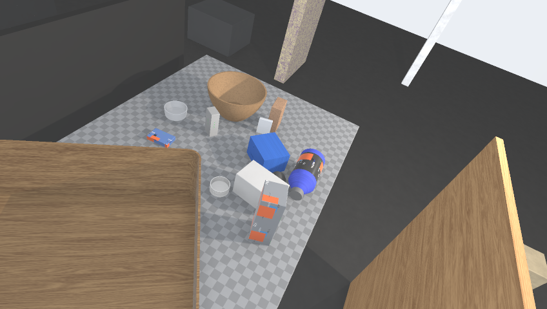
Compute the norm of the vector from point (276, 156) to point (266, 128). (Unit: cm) 14 cm.
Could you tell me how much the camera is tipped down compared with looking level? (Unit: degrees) 44°.
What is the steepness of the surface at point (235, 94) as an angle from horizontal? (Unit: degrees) 58°.
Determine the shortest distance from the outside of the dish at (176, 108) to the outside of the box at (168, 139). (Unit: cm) 6 cm.
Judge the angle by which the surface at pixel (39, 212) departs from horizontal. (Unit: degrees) 0°.
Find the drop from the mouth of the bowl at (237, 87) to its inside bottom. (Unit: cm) 8 cm.
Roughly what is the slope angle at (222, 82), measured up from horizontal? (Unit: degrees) 72°.
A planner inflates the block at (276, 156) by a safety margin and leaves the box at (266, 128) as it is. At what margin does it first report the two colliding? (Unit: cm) 5 cm.
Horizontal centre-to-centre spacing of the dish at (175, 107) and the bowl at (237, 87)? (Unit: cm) 16 cm.
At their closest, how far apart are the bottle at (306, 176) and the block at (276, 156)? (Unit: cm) 2 cm.
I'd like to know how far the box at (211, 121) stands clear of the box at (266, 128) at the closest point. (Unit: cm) 11 cm.
